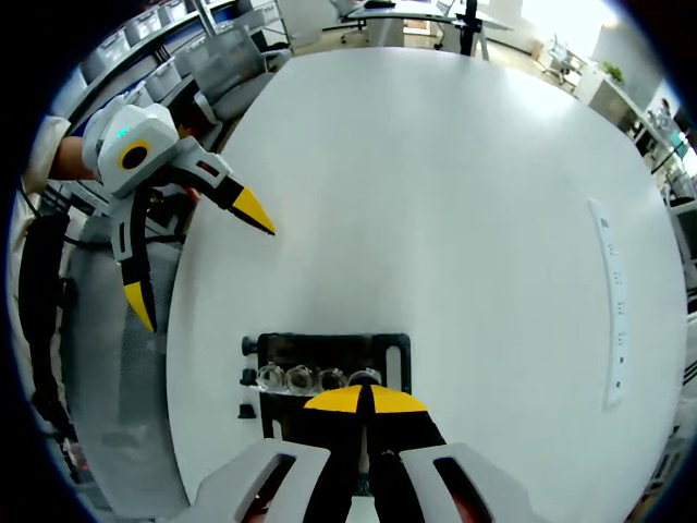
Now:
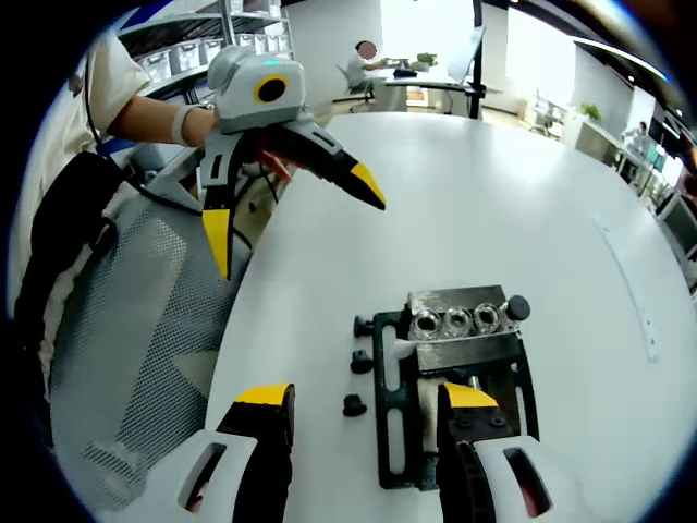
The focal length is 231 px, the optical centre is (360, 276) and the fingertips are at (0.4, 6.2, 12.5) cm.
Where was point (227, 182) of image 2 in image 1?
[132, 254]
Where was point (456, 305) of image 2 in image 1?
[307, 361]
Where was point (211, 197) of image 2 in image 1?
[126, 269]
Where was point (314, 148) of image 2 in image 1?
[199, 181]
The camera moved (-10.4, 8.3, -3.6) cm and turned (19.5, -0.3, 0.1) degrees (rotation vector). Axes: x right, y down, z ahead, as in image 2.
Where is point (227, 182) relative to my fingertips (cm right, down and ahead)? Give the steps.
In image 1: (132, 254)
Lens distortion: significant, but it mostly cancels in the depth
Without the rotation = (132, 254) rotated by (-19.5, 0.3, -0.1) degrees = (128, 334)
Parallax in y = 334 − 182 = 152 px
Pixels from centre = 334 − 276 = 58 px
Depth = (focal length × move down − pixels from centre × move ahead) / parallax = (231 × 8.3 − 58 × (-3.6)) / 152 = (1917.3 − (-208.8)) / 152 = 2126.1 / 152 = 14.0 cm
Right of the camera ≈ -9.8 cm
Down from the camera ≈ -6.9 cm
Offset = (right, down, depth) − fingertips = (-9.8, -6.9, 14.0) − (0.4, 6.2, 12.5) = (-10.2, -13.1, 1.5) cm
Would closing now pinch that exact spot? no
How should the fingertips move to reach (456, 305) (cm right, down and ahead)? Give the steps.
In image 1: (307, 361)
Lens distortion: small
Without the rotation = (307, 361) rotated by (-19.5, 0.3, -0.1) degrees = (297, 468)
Parallax in y = 468 − 305 = 163 px
Pixels from centre = 468 − 276 = 192 px
Depth = (focal length × move down − pixels from centre × move ahead) / parallax = (231 × 8.3 − 192 × (-3.6)) / 163 = (1917.3 − (-691.2)) / 163 = 2608.5 / 163 = 16.0 cm
Right of the camera ≈ 7.2 cm
Down from the camera ≈ 2.2 cm
Offset = (right, down, depth) − fingertips = (7.2, 2.2, 16.0) − (0.4, 6.2, 12.5) = (6.8, -4.0, 3.5) cm
Would closing now pinch that exact spot? no
